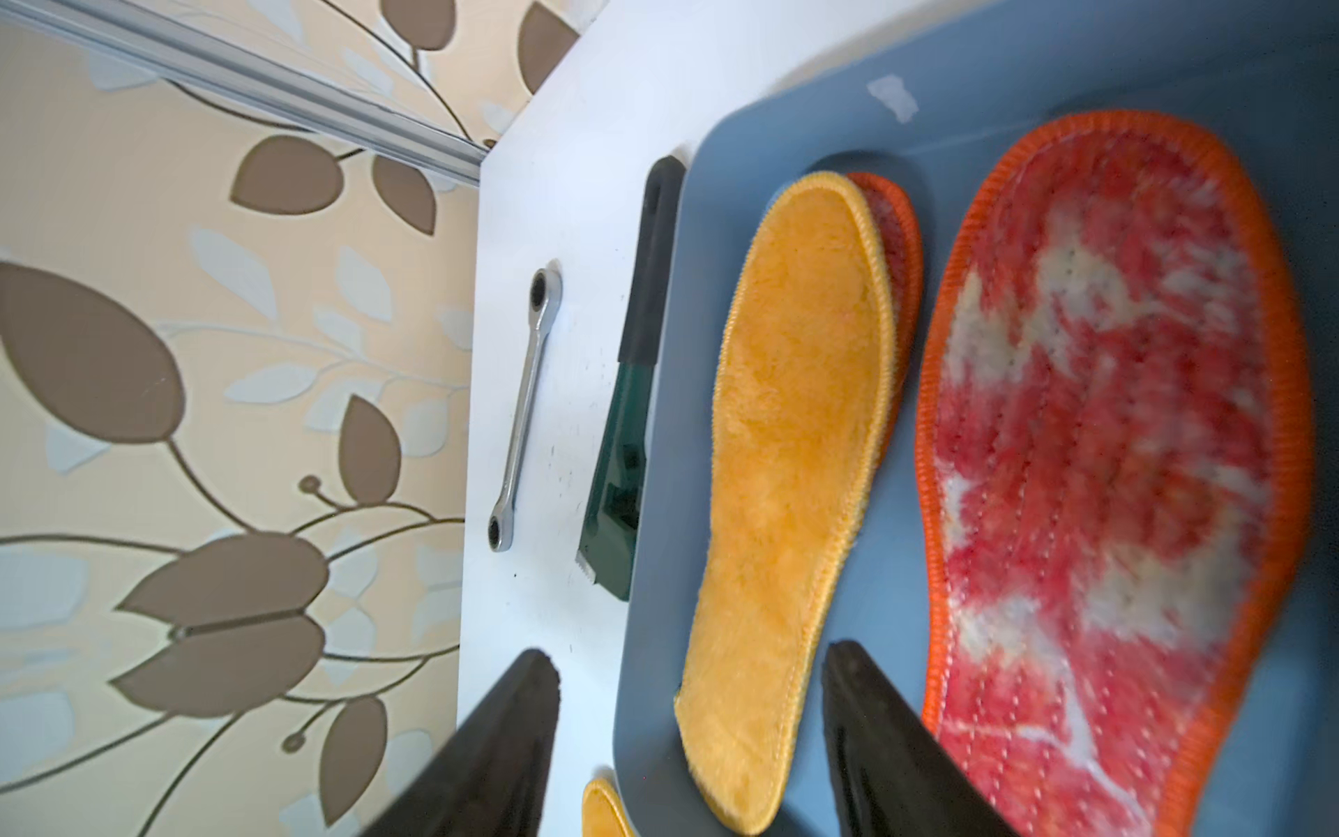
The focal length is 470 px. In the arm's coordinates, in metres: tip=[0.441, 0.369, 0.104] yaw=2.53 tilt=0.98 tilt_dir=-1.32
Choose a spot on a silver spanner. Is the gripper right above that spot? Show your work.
Silver spanner: at (546, 286)
Spot straight below the gripper: (895, 595)
Offset right in the picture ≈ -0.242 m
Offset up in the picture ≈ 0.160 m
Picture right, in the arm's axes = (cos(yaw), sin(yaw)) = (cos(2.53), sin(2.53)) = (-0.819, 0.574)
Picture up, in the arm's axes = (-sin(yaw), cos(yaw)) = (-0.574, -0.819)
Move = offset right × picture right + offset up × picture up = -0.242 × (-0.819, 0.574) + 0.160 × (-0.574, -0.819) = (0.106, -0.270) m
Target = tip + move = (0.441, 0.369) + (0.106, -0.270) = (0.547, 0.099) m
Length of the move = √(0.106² + (-0.270)²) = 0.290 m
Lined up (within 0.02 m)? 0.290 ≥ 0.02, so no
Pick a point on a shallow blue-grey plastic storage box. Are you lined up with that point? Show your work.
Shallow blue-grey plastic storage box: at (1234, 65)
Spot straight below the gripper: (895, 595)
Offset right in the picture ≈ 0.083 m
Offset up in the picture ≈ 0.123 m
Picture right, in the arm's axes = (cos(yaw), sin(yaw)) = (cos(2.53), sin(2.53)) = (-0.819, 0.574)
Picture up, in the arm's axes = (-sin(yaw), cos(yaw)) = (-0.574, -0.819)
Move = offset right × picture right + offset up × picture up = 0.083 × (-0.819, 0.574) + 0.123 × (-0.574, -0.819) = (-0.139, -0.053) m
Target = tip + move = (0.441, 0.369) + (-0.139, -0.053) = (0.302, 0.316) m
Length of the move = √((-0.139)² + (-0.053)²) = 0.149 m
Lined up (within 0.02 m)? 0.149 ≥ 0.02, so no
